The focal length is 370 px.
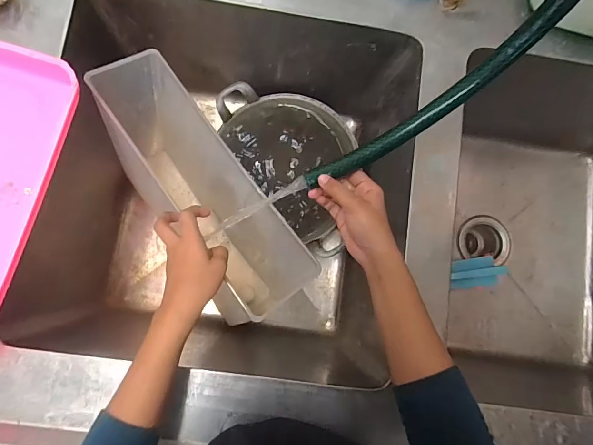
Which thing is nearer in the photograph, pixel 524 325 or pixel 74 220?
pixel 74 220

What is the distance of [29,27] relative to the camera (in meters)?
0.448

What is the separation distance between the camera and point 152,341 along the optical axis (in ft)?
1.144

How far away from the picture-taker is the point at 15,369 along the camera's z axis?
0.403m

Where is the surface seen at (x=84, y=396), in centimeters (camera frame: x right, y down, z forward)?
(-23.1, 18.9, 40.3)

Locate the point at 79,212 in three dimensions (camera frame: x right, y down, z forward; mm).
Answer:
(-353, -16, 587)

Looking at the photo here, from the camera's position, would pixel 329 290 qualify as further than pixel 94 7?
Yes

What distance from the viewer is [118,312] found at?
692mm

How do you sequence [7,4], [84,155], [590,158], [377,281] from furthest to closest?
[590,158]
[84,155]
[7,4]
[377,281]

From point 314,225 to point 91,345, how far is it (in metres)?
0.456

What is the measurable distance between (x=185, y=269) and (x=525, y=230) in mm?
751

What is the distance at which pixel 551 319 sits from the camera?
82.8 centimetres

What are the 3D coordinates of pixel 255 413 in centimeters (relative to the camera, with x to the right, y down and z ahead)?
(-4.7, 21.3, 42.0)

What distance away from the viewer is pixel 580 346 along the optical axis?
0.774 metres

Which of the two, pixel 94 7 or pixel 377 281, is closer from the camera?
pixel 377 281

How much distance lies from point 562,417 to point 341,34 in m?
0.602

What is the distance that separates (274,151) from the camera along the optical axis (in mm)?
696

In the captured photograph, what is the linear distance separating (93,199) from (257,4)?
411 millimetres

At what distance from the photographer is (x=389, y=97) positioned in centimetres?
61.0

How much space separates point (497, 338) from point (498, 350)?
0.90 inches

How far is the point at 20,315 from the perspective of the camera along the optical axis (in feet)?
1.645

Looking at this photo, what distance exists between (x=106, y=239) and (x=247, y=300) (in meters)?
0.292

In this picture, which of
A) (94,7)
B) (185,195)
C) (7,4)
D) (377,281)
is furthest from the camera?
(185,195)
